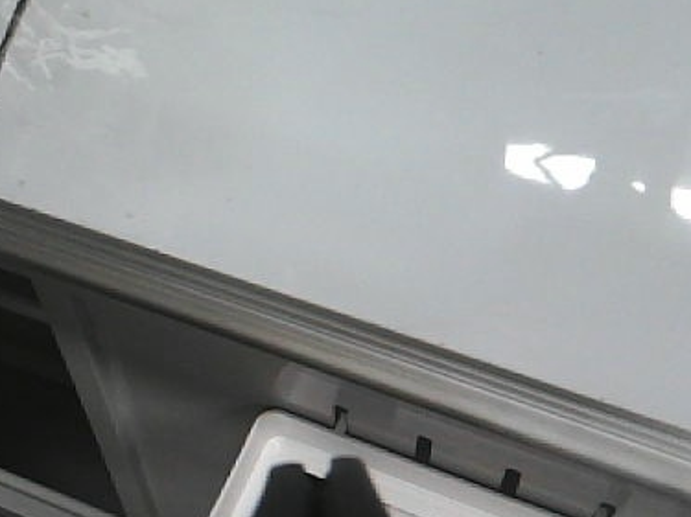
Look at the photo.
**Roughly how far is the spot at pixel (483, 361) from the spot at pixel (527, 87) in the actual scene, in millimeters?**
Approximately 82 mm.

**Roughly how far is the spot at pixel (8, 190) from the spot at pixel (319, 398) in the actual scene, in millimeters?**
Approximately 162 mm.

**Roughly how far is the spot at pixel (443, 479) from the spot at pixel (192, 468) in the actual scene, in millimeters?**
Approximately 174 mm.

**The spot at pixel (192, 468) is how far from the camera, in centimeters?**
Approximately 51.5 cm.

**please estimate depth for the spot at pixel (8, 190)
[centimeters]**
Approximately 31.5 cm.

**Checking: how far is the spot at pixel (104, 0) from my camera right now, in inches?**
Approximately 11.6 in.

